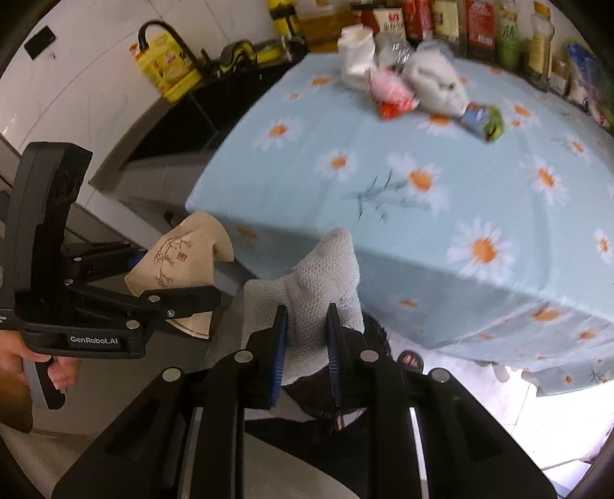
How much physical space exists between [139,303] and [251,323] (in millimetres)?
68

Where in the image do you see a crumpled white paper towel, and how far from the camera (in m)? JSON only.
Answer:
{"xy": [322, 276], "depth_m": 0.121}

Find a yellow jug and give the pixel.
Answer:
(168, 69)

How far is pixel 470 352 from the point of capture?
14.53 inches

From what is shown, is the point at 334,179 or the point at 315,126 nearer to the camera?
the point at 334,179

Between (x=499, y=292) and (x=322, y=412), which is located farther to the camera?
(x=322, y=412)

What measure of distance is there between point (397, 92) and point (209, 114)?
0.653m

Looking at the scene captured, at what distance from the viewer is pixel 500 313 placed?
153mm

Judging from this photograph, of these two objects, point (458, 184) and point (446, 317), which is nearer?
point (458, 184)

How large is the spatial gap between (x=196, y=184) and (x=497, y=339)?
44.5 cm

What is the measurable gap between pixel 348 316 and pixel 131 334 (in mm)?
116

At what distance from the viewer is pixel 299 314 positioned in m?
0.122

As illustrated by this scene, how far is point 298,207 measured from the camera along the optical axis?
0.639ft

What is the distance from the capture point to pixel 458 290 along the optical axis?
0.156 meters

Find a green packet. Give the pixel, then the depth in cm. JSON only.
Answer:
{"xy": [483, 121], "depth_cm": 15.2}

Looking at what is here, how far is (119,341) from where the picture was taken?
8.2cm

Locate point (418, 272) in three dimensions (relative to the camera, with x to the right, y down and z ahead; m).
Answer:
(0.085, 0.013, 0.161)

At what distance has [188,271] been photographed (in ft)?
0.480

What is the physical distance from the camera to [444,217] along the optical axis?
15.2 cm

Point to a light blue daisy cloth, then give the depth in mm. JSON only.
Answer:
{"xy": [383, 172], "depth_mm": 184}

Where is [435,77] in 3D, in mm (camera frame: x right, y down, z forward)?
(119, -161, 143)
